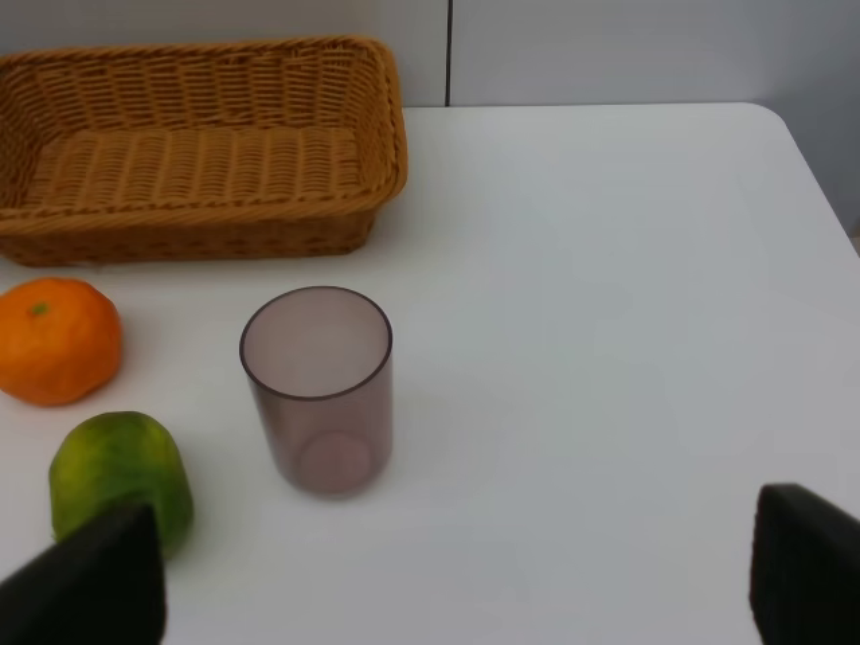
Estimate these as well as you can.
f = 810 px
**Robot, how far forward along the tool axis is the translucent purple cup from your fingertips in centimeters?**
27.4

**How far must the arm move sideways so the gripper is aligned with the translucent purple cup in centimeters?**
left: 6.0

